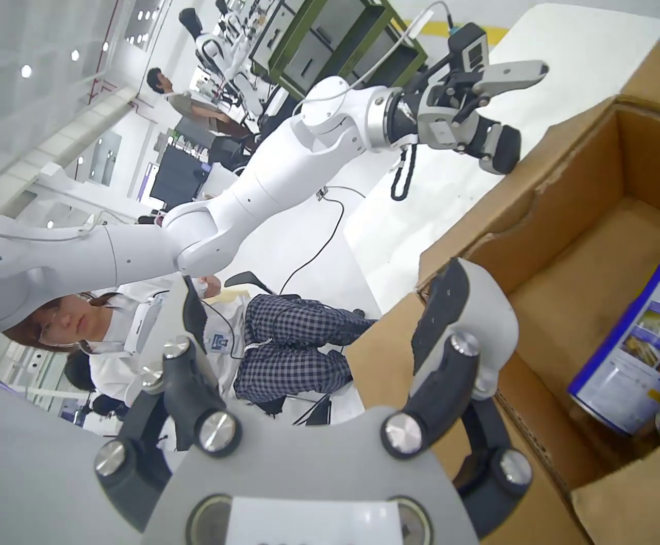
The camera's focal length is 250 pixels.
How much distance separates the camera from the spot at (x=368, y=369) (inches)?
10.8 in

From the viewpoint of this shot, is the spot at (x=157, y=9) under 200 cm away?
no

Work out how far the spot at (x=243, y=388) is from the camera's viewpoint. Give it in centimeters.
84.8 cm

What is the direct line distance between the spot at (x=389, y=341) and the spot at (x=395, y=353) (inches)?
0.6 in

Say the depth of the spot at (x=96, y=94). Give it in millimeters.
4854 mm

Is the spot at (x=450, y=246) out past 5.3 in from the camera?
yes

